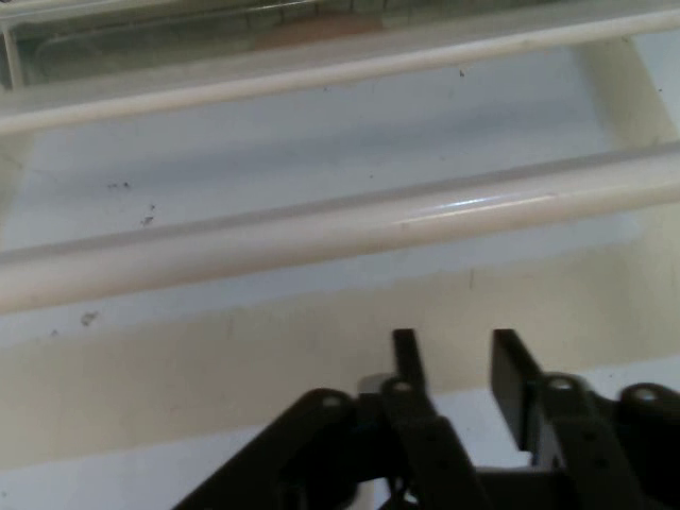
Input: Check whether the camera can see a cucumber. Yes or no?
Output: No.
